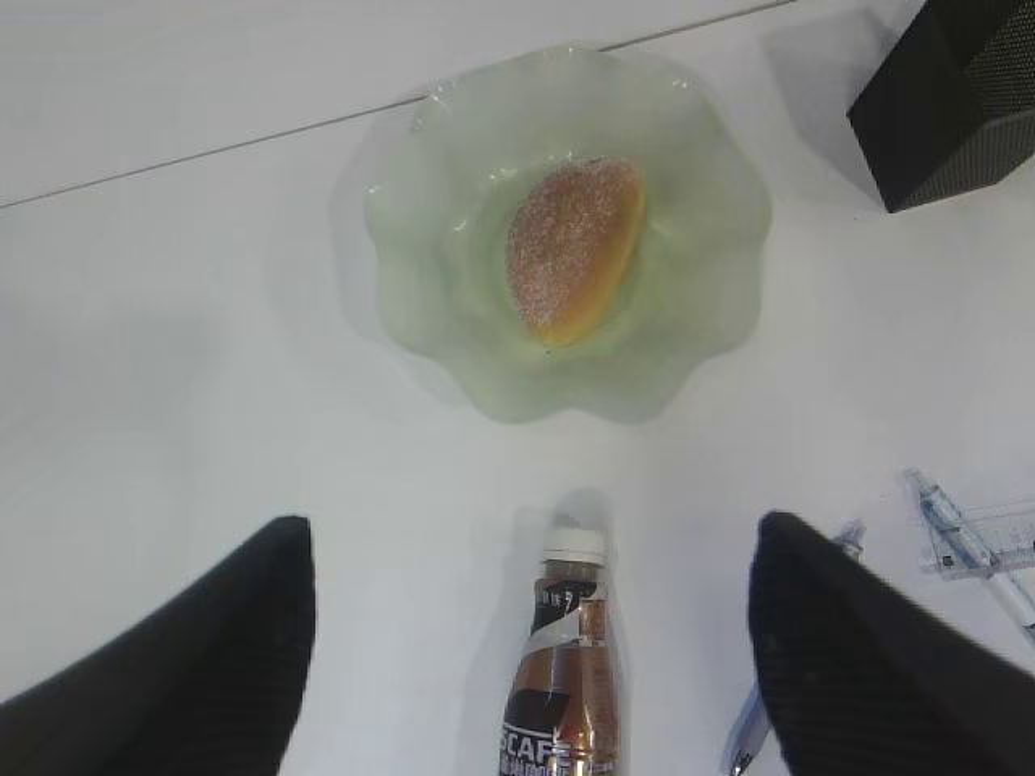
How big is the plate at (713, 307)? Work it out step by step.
Physical size ≈ 21.5 cm
Edge pixels: (369, 234), (767, 234)
Size in pixels = 767 − 369 = 398 px
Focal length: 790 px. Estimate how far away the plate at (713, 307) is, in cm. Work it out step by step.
Depth = focal length × physical size ÷ size in pixels = 790 × 21.5 ÷ 398 = 42.7 cm
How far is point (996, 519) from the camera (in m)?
0.442
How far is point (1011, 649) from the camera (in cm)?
42.8
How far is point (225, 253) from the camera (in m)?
0.486
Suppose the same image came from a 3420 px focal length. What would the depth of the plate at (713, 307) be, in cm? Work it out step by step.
Depth = focal length × physical size ÷ size in pixels = 3420 × 21.5 ÷ 398 = 184.7 cm
